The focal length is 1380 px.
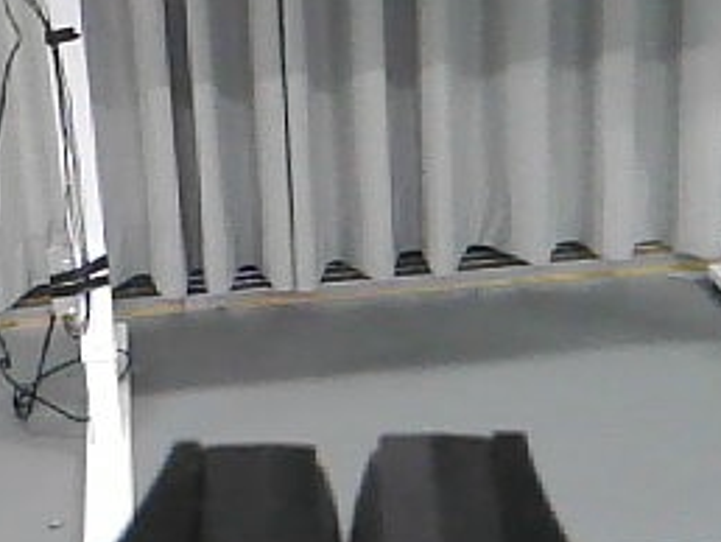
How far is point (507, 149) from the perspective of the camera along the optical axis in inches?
92.06

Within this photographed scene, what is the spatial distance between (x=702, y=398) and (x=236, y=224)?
31.29 inches

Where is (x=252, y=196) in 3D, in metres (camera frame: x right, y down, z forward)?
(-0.178, -0.122, 2.284)

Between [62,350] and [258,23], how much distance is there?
595 mm

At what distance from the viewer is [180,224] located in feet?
7.42

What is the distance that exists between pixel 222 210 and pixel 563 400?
0.64 metres

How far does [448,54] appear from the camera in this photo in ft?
7.30

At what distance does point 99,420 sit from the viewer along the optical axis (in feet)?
6.12

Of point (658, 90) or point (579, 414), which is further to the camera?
point (658, 90)

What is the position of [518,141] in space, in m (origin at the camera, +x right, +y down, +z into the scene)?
(0.263, -0.217, 2.309)

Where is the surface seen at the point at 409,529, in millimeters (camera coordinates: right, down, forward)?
(3, 18, 101)

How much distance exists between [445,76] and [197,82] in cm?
40.0

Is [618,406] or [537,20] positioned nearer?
[618,406]

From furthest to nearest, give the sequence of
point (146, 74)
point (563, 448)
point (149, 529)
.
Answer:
1. point (146, 74)
2. point (563, 448)
3. point (149, 529)

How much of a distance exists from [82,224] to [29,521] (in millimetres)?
378

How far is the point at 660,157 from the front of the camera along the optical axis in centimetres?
239.5

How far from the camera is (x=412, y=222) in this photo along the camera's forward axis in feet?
7.82

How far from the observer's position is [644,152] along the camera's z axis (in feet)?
7.82

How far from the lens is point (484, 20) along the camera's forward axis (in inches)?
88.17

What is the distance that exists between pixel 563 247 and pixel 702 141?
0.30 m

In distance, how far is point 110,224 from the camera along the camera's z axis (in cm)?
229.4

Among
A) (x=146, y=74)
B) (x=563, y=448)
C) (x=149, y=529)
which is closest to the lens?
(x=149, y=529)

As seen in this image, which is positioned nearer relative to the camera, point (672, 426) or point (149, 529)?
point (149, 529)
